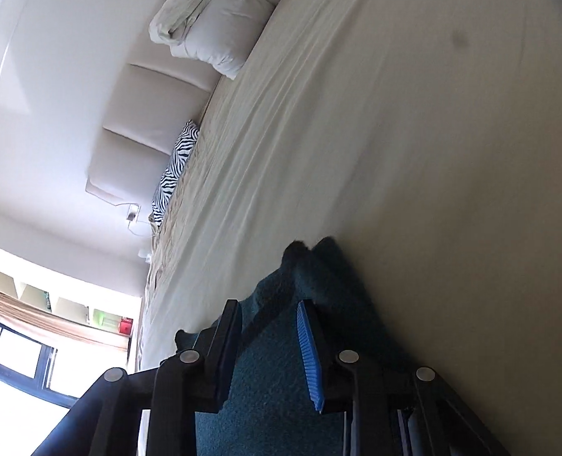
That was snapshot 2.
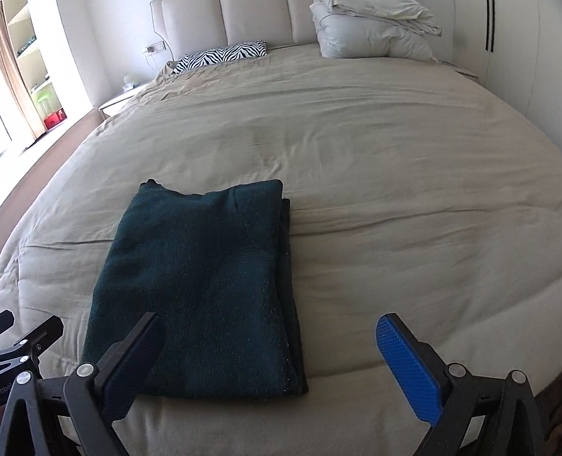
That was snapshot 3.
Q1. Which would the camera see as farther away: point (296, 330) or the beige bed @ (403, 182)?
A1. The beige bed @ (403, 182).

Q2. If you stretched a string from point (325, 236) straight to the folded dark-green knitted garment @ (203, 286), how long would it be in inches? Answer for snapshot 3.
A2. Approx. 6.9 in.

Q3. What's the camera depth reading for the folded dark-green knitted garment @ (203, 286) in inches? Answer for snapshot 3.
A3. Approx. 10.8 in.

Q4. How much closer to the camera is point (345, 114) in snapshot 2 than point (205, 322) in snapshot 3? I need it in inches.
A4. 2.9 in.

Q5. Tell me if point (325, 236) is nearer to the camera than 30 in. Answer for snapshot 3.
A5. Yes.

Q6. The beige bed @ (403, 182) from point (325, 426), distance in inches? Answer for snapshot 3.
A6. Approx. 16.1 in.

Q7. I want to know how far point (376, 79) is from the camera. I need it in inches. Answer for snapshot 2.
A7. Approx. 6.0 in.

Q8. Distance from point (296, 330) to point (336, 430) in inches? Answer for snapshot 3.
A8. Approx. 4.5 in.

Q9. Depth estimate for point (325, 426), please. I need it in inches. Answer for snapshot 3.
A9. Approx. 7.4 in.

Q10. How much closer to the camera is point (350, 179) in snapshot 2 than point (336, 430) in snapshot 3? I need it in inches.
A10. 1.1 in.

